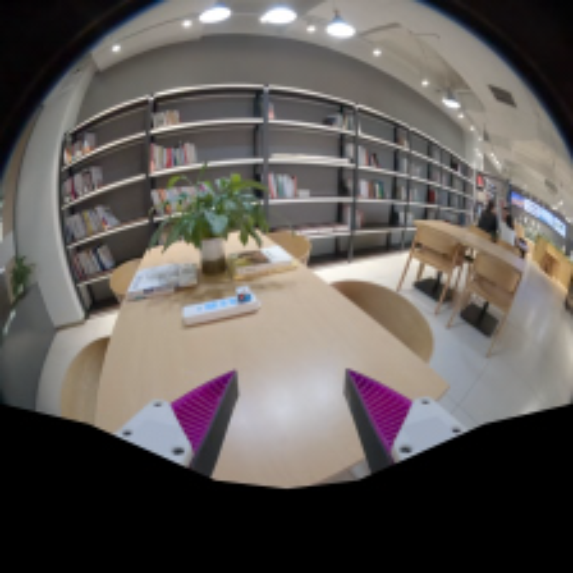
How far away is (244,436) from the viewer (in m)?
0.29

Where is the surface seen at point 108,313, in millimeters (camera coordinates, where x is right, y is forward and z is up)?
(-1894, 1788, -293)

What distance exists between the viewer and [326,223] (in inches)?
105.22

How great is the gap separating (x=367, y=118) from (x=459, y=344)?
2837 millimetres

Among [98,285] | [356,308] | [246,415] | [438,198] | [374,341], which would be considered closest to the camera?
[246,415]

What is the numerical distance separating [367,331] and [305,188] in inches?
89.19

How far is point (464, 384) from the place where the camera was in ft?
3.32

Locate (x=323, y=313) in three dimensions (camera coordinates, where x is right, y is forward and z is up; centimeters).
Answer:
(9.5, 57.4, -7.1)

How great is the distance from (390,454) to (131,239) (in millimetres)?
2490

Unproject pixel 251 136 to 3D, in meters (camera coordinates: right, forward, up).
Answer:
(-0.362, 1.916, 1.536)

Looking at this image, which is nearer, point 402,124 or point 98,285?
point 98,285

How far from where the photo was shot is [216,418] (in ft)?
0.32

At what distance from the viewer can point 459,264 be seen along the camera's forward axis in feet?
5.37

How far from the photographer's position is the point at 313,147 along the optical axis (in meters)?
2.20

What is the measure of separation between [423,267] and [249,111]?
8.475 feet

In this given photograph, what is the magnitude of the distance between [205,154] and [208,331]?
201.3cm

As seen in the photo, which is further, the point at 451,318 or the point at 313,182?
the point at 313,182

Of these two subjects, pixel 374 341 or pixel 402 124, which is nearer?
pixel 374 341

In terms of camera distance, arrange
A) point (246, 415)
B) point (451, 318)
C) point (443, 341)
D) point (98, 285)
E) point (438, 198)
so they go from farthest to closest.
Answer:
point (438, 198), point (98, 285), point (451, 318), point (443, 341), point (246, 415)

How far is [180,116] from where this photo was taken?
1503 mm

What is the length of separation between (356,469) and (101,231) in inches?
100.28

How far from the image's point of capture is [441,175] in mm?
3040

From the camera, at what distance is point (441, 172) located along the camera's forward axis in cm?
301.0
